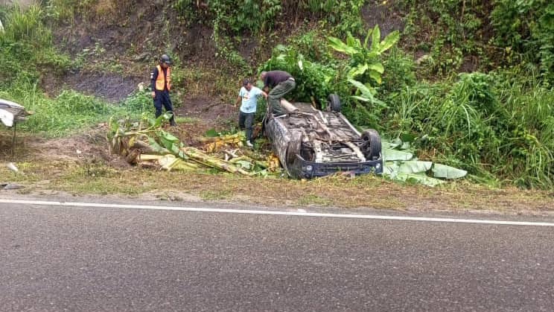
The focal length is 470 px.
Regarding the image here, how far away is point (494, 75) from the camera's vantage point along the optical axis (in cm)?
1242

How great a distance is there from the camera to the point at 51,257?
4.23m

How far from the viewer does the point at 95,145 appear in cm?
972

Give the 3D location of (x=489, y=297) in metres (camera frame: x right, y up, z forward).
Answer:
(1.69, -1.13, 3.71)

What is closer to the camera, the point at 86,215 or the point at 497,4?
the point at 86,215

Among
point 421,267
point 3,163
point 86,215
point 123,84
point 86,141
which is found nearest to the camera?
point 421,267

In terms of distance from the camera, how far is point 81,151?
916 cm

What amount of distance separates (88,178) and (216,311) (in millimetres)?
4613

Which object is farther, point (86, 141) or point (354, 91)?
point (354, 91)

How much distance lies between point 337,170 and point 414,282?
4.15 m

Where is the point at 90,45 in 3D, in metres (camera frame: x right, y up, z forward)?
(-6.83, 4.06, 17.06)

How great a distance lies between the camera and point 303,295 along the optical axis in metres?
3.66

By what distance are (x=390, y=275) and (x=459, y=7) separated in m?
13.3

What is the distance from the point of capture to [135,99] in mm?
13672

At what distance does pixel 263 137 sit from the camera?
11312 mm

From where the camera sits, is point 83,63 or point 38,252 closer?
point 38,252

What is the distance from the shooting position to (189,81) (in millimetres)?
15133

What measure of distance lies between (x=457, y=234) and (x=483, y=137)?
578 cm

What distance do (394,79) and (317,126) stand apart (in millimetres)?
4589

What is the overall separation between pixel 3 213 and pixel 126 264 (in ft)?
7.35

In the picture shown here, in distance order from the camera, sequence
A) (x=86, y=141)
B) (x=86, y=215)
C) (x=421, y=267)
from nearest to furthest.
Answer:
(x=421, y=267), (x=86, y=215), (x=86, y=141)

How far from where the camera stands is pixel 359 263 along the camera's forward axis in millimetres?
4258

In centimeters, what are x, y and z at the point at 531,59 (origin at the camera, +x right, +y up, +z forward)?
(730, 278, 1338)
